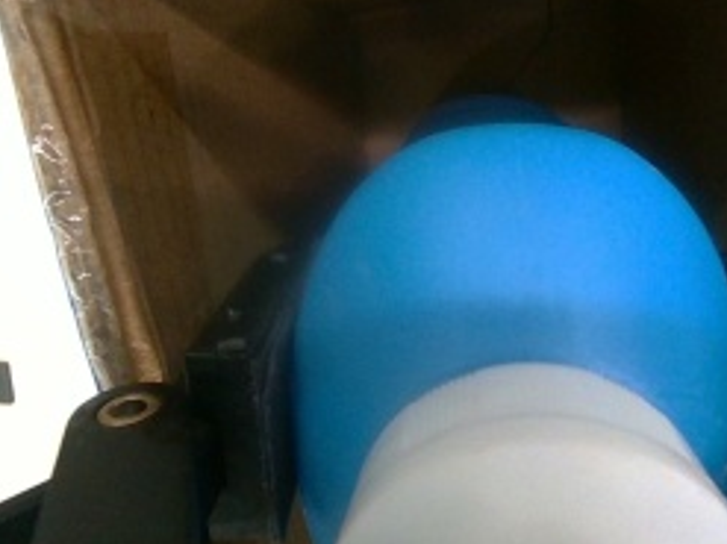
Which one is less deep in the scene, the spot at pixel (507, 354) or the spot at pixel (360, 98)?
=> spot at pixel (507, 354)
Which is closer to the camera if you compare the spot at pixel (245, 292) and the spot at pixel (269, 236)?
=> spot at pixel (245, 292)
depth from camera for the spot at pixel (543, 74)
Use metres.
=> 0.211
